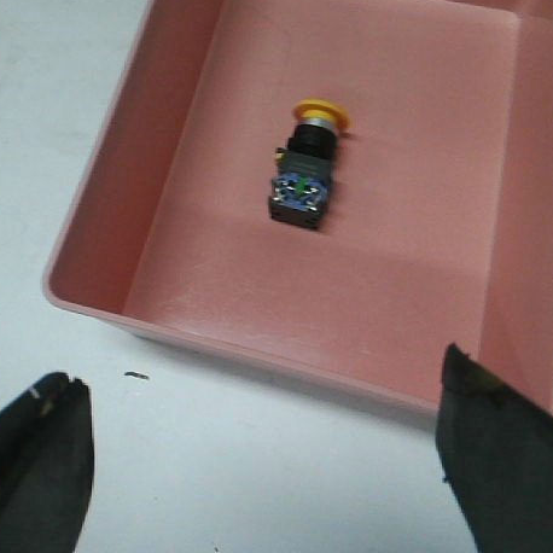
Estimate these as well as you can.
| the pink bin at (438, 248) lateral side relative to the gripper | right |
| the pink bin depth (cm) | 38.2 |
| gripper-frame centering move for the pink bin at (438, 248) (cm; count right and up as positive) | (11.7, -6.2) |
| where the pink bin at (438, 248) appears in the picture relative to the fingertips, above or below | above |
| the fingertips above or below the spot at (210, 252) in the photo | below |
